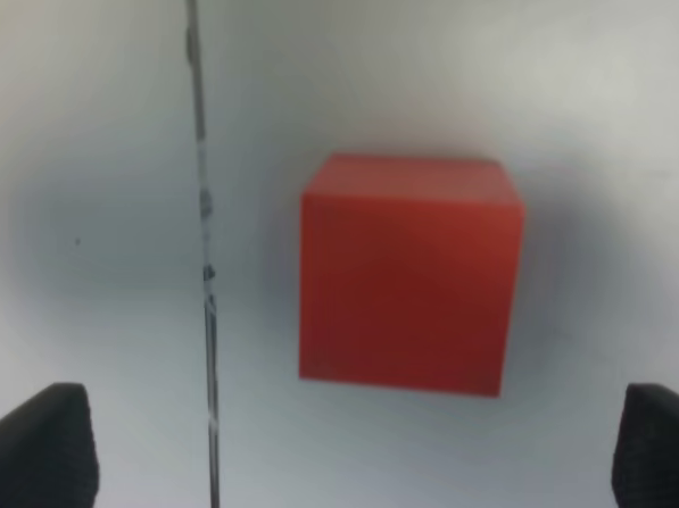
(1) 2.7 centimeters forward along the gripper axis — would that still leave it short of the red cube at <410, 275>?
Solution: nope
